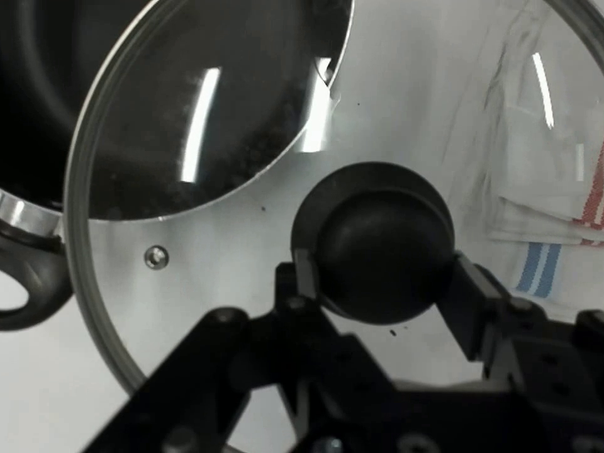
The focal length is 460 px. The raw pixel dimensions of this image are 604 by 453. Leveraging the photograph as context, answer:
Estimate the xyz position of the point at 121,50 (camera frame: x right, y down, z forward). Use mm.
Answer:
(-78, -77, 199)

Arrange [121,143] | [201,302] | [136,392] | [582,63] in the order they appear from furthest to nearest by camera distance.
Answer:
[201,302] → [582,63] → [121,143] → [136,392]

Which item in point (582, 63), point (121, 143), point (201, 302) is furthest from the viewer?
point (201, 302)

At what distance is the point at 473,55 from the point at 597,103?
88mm

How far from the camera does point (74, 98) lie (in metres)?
0.342

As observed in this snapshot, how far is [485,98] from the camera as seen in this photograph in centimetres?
34.0

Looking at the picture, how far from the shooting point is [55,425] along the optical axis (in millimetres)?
386

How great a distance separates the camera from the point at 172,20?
0.206 m

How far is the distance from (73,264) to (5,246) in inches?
2.92

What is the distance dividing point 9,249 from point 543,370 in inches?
10.37

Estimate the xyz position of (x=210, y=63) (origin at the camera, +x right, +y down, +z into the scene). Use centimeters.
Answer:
(-4.3, -7.6, 21.4)

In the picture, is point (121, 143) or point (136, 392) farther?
point (121, 143)

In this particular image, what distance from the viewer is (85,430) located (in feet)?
1.274

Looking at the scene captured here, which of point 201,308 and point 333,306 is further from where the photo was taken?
point 201,308

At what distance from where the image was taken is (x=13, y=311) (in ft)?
0.834

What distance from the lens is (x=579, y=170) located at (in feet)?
1.028

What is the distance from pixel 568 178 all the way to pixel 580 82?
0.064m

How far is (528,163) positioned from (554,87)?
0.174 feet

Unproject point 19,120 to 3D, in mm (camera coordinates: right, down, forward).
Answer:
(-199, -75, 321)

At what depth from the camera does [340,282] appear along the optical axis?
0.516 feet

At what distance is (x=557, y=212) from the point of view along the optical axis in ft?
1.045

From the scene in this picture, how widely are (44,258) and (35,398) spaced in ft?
0.650

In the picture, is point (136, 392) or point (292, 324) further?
point (292, 324)
